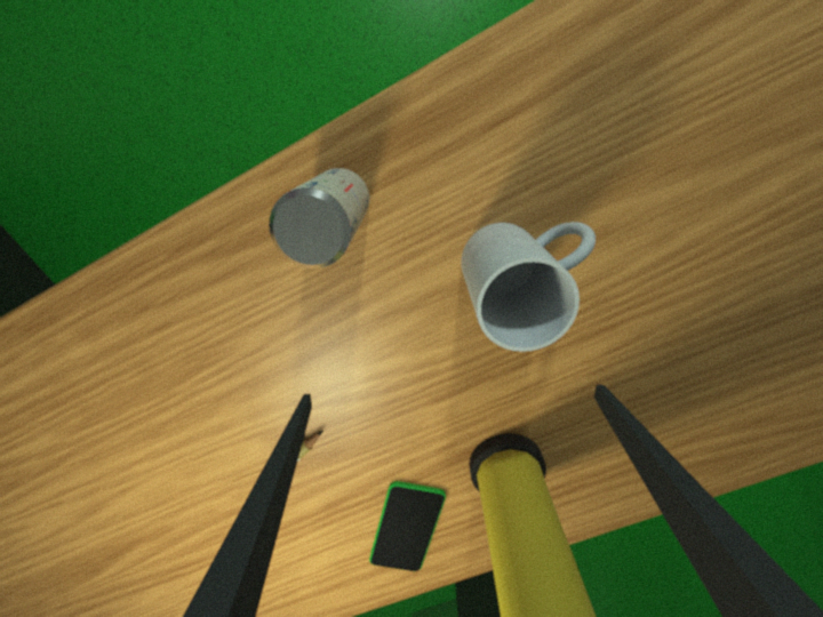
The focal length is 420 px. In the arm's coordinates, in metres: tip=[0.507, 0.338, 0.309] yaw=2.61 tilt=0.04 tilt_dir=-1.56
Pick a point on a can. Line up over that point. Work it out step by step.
Can: pixel (319, 218)
Spot straight below the gripper: (427, 218)
Gap right in the picture ≈ -0.072 m
Gap up in the picture ≈ 0.030 m
Picture right, in the arm's axes = (cos(yaw), sin(yaw)) = (cos(2.61), sin(2.61)) = (-0.862, 0.507)
Picture up, in the arm's axes = (-sin(yaw), cos(yaw)) = (-0.507, -0.862)
Move = gap right · picture right + gap up · picture up = -0.072 · (-0.862, 0.507) + 0.030 · (-0.507, -0.862) = (0.047, -0.062) m
Target = tip + move = (0.507, 0.338) + (0.047, -0.062) = (0.554, 0.276) m
Length of the move = √(0.047² + (-0.062)²) = 0.078 m
Lined up before moving (within 0.02 m)? 0.078 ≥ 0.02, so no
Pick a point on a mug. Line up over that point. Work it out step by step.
Mug: pixel (524, 289)
Spot straight below the gripper: (427, 218)
Gap right in the picture ≈ 0.093 m
Gap up in the picture ≈ -0.069 m
Picture right, in the arm's axes = (cos(yaw), sin(yaw)) = (cos(2.61), sin(2.61)) = (-0.862, 0.507)
Picture up, in the arm's axes = (-sin(yaw), cos(yaw)) = (-0.507, -0.862)
Move = gap right · picture right + gap up · picture up = 0.093 · (-0.862, 0.507) + (-0.069) · (-0.507, -0.862) = (-0.045, 0.107) m
Target = tip + move = (0.507, 0.338) + (-0.045, 0.107) = (0.462, 0.445) m
Length of the move = √((-0.045)² + 0.107²) = 0.116 m
Lined up before moving (within 0.02 m)? 0.116 ≥ 0.02, so no
